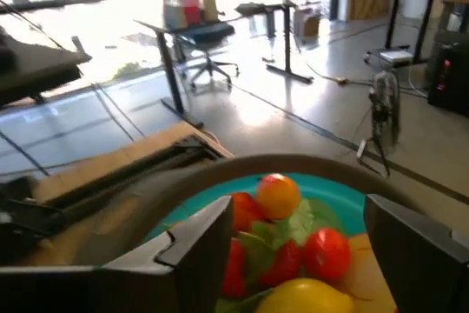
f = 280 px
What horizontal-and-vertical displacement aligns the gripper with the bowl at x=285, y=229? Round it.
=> 0 in to the left, 2 in down
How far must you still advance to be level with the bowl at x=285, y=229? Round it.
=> roughly 2 in
